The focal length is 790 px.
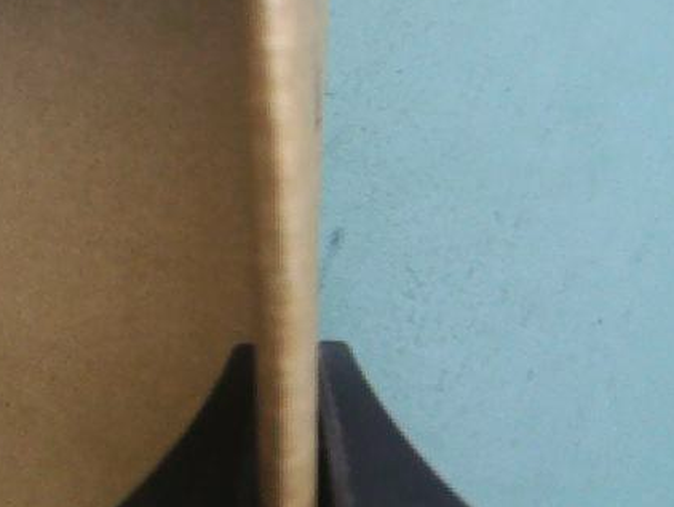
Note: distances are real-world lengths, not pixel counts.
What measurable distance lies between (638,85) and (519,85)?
0.204ft

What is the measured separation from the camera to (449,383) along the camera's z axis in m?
0.388

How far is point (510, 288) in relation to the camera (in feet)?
1.308

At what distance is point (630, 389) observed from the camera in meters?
0.395

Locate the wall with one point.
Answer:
(285,88)

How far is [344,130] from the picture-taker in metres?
0.405

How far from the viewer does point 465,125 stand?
1.350 feet

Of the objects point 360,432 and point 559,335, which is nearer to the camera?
point 360,432

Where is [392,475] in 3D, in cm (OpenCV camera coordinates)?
(0.6, 2.3, 8.5)

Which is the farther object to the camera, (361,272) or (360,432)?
(361,272)

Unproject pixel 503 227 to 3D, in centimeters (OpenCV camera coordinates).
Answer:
(8.3, -1.3, 40.4)

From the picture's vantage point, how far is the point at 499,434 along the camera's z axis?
386 millimetres

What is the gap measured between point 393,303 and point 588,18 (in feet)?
0.617

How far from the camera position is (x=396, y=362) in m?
0.387

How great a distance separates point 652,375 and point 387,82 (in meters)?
0.193

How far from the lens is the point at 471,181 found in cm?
40.7

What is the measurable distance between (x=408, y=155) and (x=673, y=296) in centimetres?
14.6
